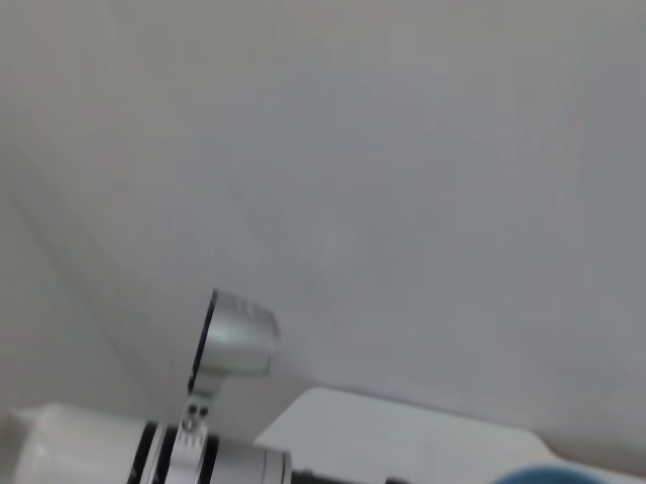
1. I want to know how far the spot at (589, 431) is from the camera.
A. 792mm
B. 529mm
B
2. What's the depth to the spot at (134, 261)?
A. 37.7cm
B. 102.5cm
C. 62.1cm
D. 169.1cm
B
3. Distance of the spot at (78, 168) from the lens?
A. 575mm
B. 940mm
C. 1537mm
B
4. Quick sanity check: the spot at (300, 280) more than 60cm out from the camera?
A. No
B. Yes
B
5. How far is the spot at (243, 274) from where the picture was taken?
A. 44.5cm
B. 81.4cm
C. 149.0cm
B
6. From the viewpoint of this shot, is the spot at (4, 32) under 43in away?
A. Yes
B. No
A
